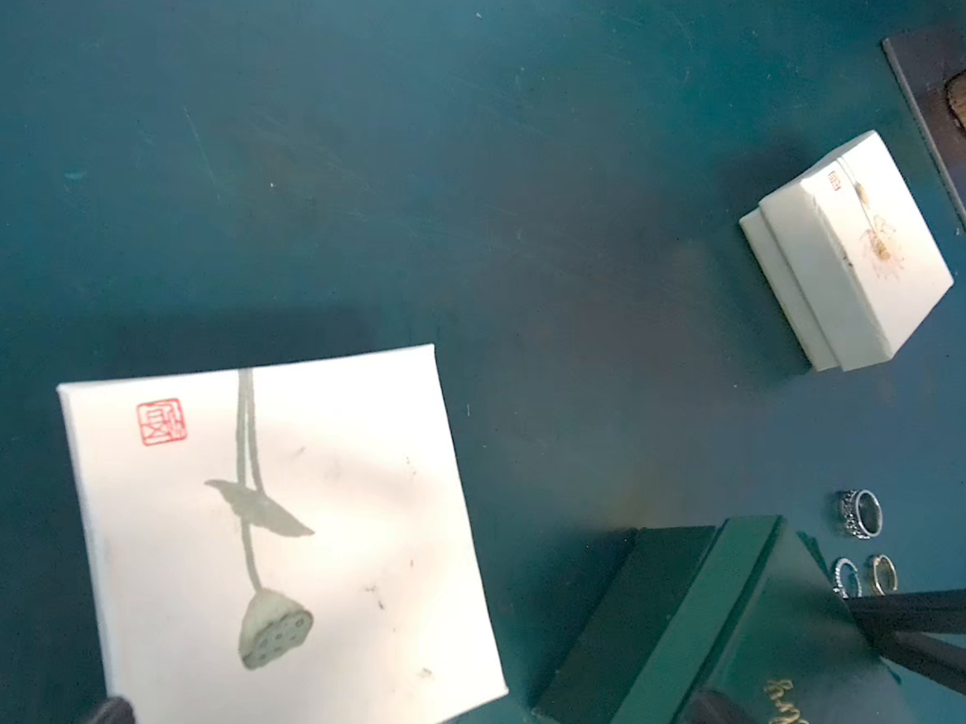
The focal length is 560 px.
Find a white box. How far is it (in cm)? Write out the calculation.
Pixel: (838, 232)
Edges: (806, 173), (898, 349)
Apparent size = √((898 − 806)² + (349 − 173)²) = 199 px
Real size ≈ 8.5 cm
Depth = focal length × real size / apparent size = 560 × 8.5 / 199 = 23.9 cm
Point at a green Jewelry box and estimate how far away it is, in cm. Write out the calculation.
Pixel: (722, 611)
Edges: (544, 691), (890, 671)
Apparent size = √((890 − 544)² + (691 − 671)²) = 347 px
Real size ≈ 10.5 cm
Depth = focal length × real size / apparent size = 560 × 10.5 / 347 = 16.9 cm
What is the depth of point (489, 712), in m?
0.17
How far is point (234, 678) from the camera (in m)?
0.11
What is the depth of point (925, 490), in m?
0.30
